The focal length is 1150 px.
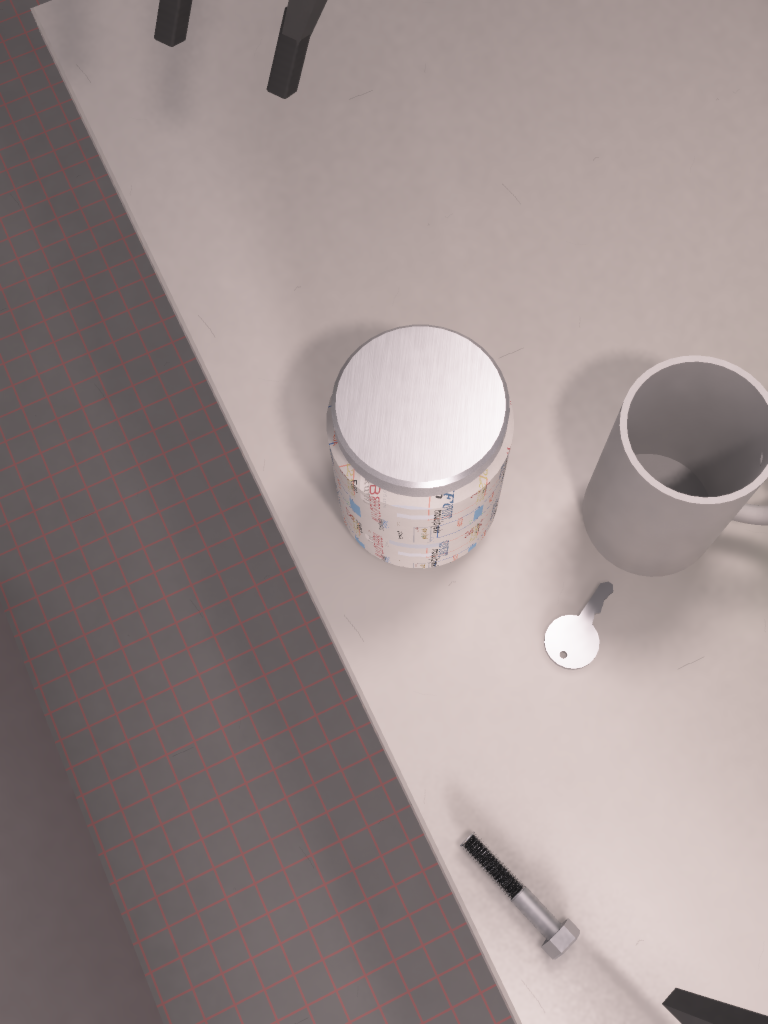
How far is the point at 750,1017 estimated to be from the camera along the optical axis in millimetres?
332

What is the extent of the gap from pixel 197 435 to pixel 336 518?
3.086ft

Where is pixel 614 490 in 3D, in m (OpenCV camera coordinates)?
(0.104, -0.010, 0.520)

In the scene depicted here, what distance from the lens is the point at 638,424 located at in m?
0.56

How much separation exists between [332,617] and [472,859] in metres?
0.14

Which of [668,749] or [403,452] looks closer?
[403,452]

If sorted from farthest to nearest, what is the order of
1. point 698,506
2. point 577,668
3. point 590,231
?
point 590,231 → point 577,668 → point 698,506

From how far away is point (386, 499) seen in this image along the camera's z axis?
1.624ft

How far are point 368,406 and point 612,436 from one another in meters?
0.11

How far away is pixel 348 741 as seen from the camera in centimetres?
137.3

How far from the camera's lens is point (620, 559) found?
0.57 meters

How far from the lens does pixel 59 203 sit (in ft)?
5.33

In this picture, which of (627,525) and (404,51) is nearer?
(627,525)

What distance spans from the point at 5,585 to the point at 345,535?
0.97 m

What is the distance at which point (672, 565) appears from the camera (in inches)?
22.24

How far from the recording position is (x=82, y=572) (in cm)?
144.8

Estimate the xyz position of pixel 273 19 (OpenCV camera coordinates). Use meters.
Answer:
(-0.067, -0.300, 0.701)
